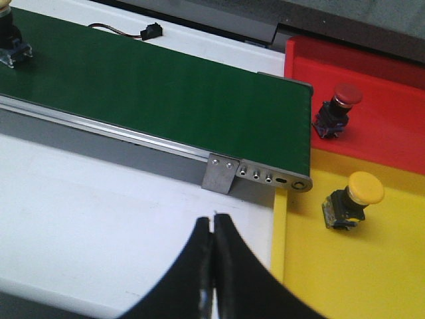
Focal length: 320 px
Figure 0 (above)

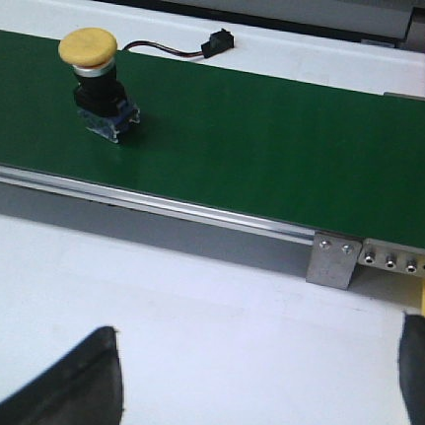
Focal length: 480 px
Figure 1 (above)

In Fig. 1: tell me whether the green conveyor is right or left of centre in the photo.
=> Right
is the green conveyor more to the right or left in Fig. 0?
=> Left
